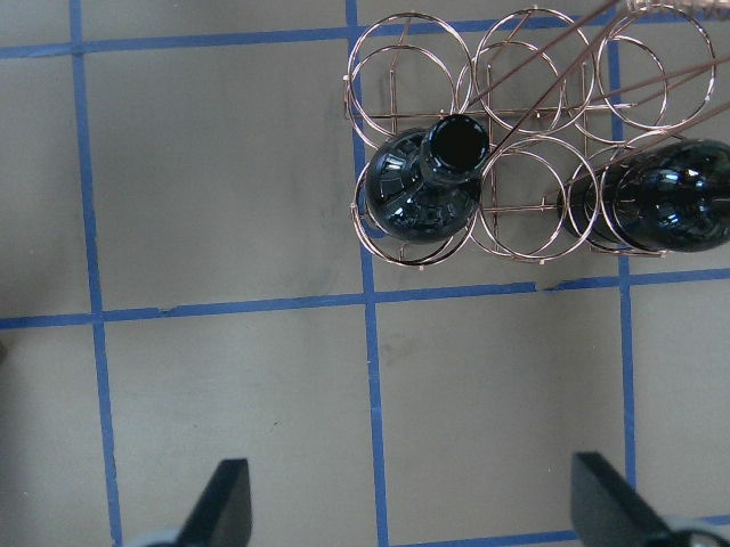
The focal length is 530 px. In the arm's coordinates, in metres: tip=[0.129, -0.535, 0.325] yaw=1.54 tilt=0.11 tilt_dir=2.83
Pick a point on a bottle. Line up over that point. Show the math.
Bottle: at (441, 205)
Going straight down, the gripper lands at: (372, 341)
Error right in the image ≈ 0.036 m
Error up in the image ≈ 0.100 m
Image right, in the arm's axes = (cos(yaw), sin(yaw)) = (cos(1.54), sin(1.54)) = (0.031, 1.000)
Image up, in the arm's axes = (-sin(yaw), cos(yaw)) = (-1.000, 0.031)
Move = error right × image right + error up × image up = 0.036 × (0.031, 1.000) + 0.100 × (-1.000, 0.031) = (-0.099, 0.039) m
Target = tip + move = (0.129, -0.535) + (-0.099, 0.039) = (0.030, -0.496) m
Distance to move = √((-0.099)² + 0.039²) = 0.106 m
Lined up before moving (within 0.02 m)? 0.106 ≥ 0.02, so no
